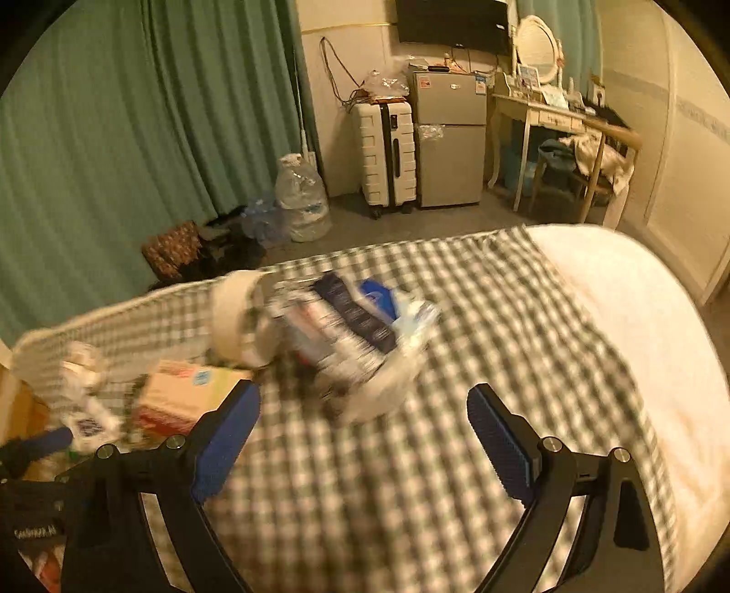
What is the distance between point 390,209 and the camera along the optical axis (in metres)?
1.478

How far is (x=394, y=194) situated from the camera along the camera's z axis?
1381 millimetres

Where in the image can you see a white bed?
[639,310]

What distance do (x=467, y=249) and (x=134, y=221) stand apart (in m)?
1.475

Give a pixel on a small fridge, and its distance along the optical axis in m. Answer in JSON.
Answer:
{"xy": [450, 142], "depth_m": 1.180}

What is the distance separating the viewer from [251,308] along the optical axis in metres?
0.188

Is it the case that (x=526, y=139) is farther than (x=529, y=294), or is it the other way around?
(x=526, y=139)

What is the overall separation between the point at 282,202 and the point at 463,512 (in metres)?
1.353

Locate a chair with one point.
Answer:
(595, 176)

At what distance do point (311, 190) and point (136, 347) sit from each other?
1.135 meters

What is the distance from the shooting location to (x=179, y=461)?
0.057 meters

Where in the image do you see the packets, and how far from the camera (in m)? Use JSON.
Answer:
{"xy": [351, 329], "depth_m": 0.186}

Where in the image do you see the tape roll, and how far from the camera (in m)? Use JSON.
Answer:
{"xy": [237, 315], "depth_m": 0.177}

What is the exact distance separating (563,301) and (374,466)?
0.232 metres

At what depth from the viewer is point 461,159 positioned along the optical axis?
1.255 m

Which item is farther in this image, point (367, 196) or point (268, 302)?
point (367, 196)

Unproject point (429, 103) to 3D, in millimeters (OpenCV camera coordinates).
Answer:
(300, -947, 1039)

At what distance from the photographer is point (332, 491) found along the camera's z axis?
156 mm

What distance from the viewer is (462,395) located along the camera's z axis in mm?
189

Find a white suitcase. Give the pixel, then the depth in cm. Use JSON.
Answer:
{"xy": [388, 155], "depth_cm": 122.6}

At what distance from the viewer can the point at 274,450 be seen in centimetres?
17.9

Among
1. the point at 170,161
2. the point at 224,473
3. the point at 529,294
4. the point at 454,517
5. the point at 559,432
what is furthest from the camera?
the point at 170,161

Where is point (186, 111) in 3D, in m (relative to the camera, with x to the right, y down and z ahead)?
(-1.094, -1.196, 1.145)
